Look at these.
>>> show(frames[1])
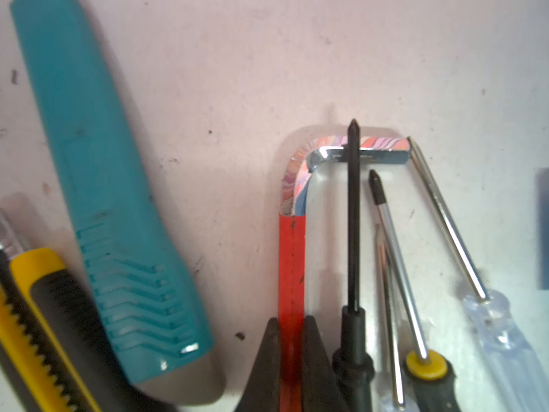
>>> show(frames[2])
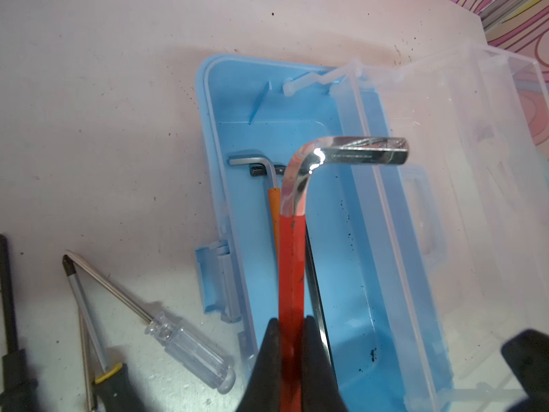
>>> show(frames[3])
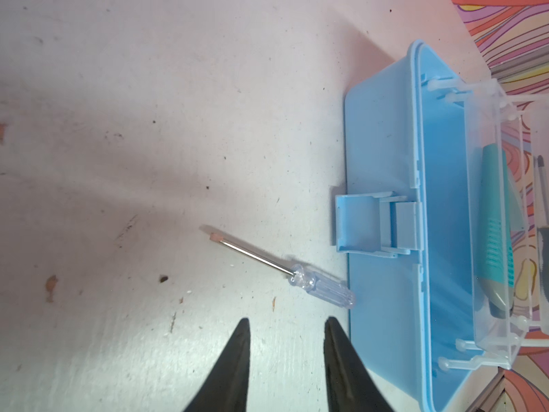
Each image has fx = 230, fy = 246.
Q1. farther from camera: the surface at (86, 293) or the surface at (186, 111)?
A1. the surface at (186, 111)

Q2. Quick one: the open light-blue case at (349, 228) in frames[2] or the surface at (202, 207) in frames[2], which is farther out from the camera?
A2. the open light-blue case at (349, 228) in frames[2]

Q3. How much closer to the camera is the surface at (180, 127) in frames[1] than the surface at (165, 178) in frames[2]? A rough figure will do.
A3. 96 millimetres

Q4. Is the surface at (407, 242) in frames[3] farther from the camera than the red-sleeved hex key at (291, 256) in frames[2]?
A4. yes

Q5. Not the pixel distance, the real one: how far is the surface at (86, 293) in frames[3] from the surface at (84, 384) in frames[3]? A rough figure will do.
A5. 39 millimetres

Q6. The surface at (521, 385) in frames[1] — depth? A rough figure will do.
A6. 100 millimetres

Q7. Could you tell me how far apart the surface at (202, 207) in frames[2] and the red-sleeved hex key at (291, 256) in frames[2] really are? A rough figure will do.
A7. 130 millimetres

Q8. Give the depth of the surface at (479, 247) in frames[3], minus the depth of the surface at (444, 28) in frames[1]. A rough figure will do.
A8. 117 millimetres

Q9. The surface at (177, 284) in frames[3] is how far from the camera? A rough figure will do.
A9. 136 millimetres

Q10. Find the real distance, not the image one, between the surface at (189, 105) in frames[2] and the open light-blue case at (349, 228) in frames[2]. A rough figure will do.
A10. 195 millimetres

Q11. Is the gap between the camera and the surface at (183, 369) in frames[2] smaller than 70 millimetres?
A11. no

